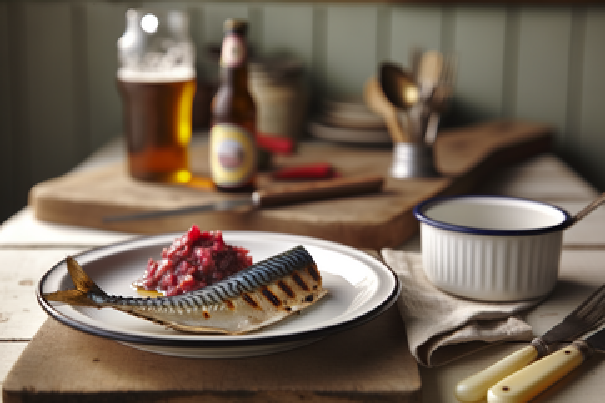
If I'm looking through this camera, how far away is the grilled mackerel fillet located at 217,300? 0.824 meters
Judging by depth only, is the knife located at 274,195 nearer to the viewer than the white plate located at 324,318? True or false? false
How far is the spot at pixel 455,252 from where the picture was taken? 0.938 meters
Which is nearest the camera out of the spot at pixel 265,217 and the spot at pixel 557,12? the spot at pixel 265,217
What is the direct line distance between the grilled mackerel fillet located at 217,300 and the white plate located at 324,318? 0.088 meters
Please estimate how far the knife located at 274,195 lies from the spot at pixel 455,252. 0.288 meters
